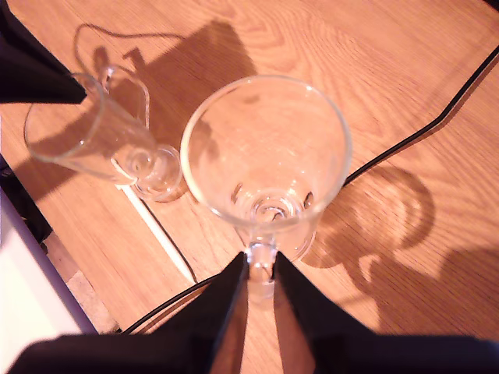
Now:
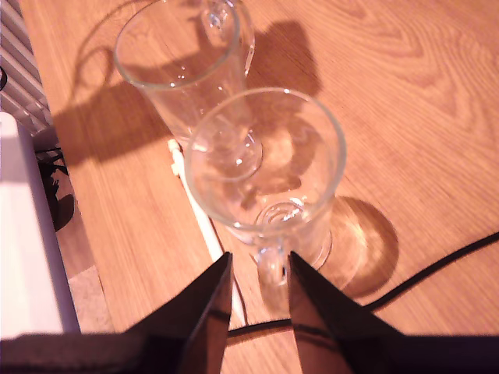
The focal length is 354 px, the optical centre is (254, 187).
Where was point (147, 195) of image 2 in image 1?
[103, 210]
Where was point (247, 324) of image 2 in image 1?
[197, 282]
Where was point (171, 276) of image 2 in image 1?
[138, 265]
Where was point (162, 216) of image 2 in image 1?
[119, 223]
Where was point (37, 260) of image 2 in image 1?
[38, 279]
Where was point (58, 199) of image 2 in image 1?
hidden
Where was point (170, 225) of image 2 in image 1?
[126, 228]
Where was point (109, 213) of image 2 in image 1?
[79, 230]
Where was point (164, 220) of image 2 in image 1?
[121, 226]
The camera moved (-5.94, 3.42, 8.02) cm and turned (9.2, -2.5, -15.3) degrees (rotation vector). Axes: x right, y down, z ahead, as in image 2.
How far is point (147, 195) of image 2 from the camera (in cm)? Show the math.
Same point in image 1: (103, 210)
Lens distortion: small
Corrected for the turn = (103, 210) rotated by (-9.2, 2.5, 15.3) degrees = (111, 228)
Shift in x = 111 - 147 = -36 px
Pixels from centre = 111 - 254 = -143 px
Depth = (focal length * move right - pixels from centre * move ahead) / shift = (354 * (-5.94) - (-143) * 8.02) / (-36) = (-2102.76 - (-1146.86)) / (-36) = -955.9 / (-36) = 26.6 cm
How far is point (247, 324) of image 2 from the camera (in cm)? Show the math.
Same point in image 1: (197, 282)
Lens distortion: small
Corrected for the turn = (197, 282) rotated by (-9.2, 2.5, 15.3) degrees = (178, 327)
Shift in x = 178 - 247 = -69 px
Pixels from centre = 178 - 254 = -76 px
Depth = (focal length * move right - pixels from centre * move ahead) / shift = (354 * (-5.94) - (-76) * 8.02) / (-69) = (-2102.76 - (-609.52)) / (-69) = -1493.24 / (-69) = 21.6 cm
